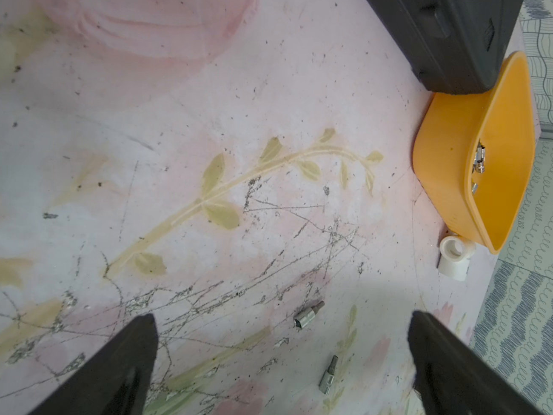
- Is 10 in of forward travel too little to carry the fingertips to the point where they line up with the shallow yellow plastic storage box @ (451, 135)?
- no
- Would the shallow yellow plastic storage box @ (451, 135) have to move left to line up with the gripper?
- yes
